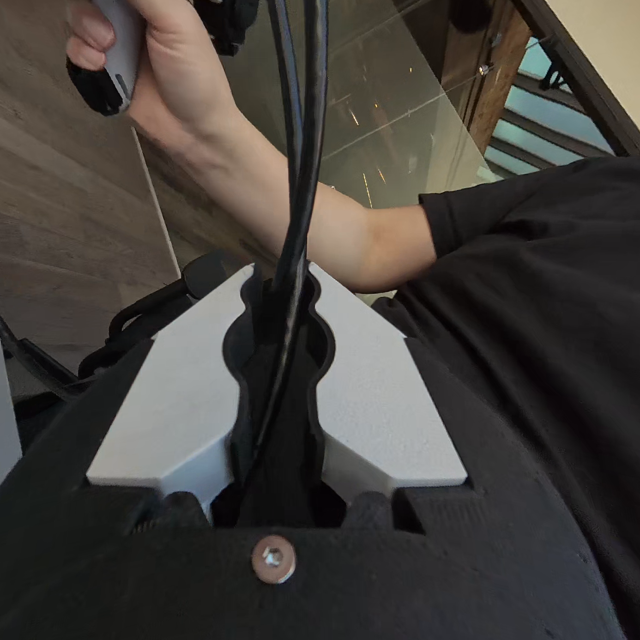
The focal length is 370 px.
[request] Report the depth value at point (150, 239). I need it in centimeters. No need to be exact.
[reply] About 212cm
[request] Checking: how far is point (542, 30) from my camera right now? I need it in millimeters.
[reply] About 1980mm
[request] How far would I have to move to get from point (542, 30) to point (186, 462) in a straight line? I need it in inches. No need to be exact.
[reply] About 107in
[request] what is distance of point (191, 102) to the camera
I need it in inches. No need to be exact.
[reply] About 8in
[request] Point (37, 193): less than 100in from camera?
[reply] Yep
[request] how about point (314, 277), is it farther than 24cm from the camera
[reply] Nope
